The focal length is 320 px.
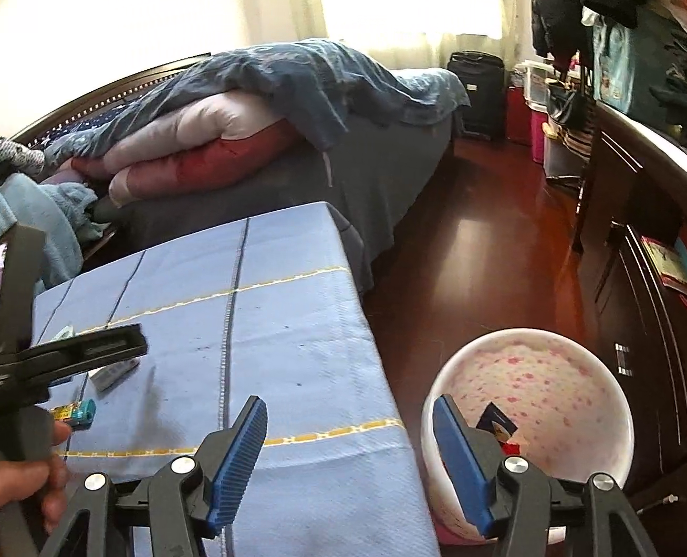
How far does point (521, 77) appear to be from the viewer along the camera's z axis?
184.9 centimetres

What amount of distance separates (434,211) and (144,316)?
51.72 inches

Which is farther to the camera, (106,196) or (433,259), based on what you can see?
(433,259)

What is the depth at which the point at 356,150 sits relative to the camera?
0.670 m

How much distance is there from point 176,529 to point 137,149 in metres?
0.744

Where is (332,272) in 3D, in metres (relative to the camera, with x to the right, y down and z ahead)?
(-0.010, -0.006, 0.295)

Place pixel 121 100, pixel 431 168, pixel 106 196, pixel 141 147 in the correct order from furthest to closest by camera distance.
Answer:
1. pixel 121 100
2. pixel 431 168
3. pixel 106 196
4. pixel 141 147

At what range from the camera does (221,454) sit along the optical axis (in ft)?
0.250

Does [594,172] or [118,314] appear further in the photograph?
[594,172]

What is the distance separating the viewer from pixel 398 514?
5.10 inches

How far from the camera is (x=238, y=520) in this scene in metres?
0.133

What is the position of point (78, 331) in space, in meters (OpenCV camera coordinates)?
(-0.324, 0.052, 0.291)

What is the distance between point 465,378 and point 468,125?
95.52 inches

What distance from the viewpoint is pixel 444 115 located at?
127.6cm

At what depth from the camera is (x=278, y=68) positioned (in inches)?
15.52

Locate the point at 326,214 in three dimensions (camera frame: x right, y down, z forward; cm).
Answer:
(-2.1, -7.9, 39.3)

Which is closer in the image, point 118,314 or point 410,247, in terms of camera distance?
point 118,314

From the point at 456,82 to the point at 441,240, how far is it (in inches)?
40.80

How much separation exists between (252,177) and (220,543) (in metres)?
0.497

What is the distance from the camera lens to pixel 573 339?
0.767 m

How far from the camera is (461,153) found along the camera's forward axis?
79.34 inches

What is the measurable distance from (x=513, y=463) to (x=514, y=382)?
0.340m

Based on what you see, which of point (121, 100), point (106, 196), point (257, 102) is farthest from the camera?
point (121, 100)
